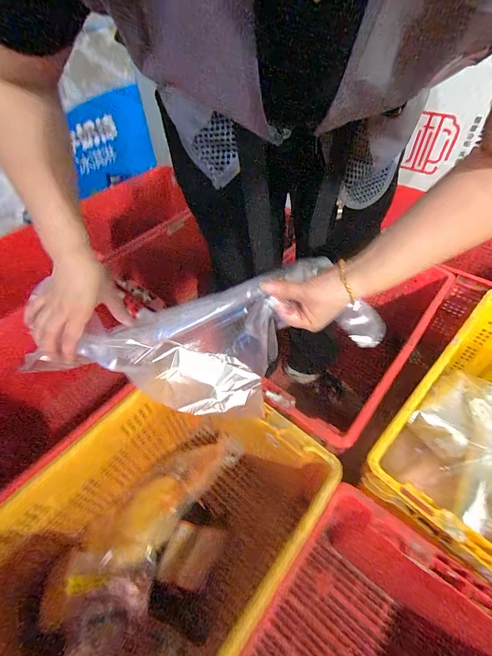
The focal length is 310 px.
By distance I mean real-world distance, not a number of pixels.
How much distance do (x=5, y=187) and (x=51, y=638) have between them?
46.48 inches

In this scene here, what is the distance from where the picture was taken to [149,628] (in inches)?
21.64

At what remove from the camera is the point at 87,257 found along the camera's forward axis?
0.40m

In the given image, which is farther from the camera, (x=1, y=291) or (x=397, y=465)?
(x=1, y=291)

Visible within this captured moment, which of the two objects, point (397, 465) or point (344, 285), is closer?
point (344, 285)

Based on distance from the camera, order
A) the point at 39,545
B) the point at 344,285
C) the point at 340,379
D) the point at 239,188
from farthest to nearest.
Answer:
1. the point at 340,379
2. the point at 39,545
3. the point at 239,188
4. the point at 344,285

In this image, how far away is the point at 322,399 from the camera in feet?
2.85

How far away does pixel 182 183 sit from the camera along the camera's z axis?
473 mm

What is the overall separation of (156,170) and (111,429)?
1170 millimetres

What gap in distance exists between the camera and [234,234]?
45.1cm

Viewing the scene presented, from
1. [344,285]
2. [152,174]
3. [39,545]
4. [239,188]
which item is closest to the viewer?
[344,285]

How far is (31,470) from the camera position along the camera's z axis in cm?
52.7

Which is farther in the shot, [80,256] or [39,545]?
[39,545]

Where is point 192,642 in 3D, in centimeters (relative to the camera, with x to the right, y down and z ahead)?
(-9.5, 55.9, 55.2)

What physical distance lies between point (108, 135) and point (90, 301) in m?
1.06

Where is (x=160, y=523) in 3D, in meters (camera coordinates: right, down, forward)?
(-0.184, 0.419, 0.666)

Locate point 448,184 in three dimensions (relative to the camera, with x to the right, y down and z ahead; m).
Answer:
(0.204, -0.144, 0.313)

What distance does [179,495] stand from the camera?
0.71m

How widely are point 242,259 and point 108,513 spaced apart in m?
0.61

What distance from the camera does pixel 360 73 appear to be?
0.22 m

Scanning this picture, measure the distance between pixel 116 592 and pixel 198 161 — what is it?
742mm

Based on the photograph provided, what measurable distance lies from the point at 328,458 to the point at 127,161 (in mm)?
1306

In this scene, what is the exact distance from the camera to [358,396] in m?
0.85
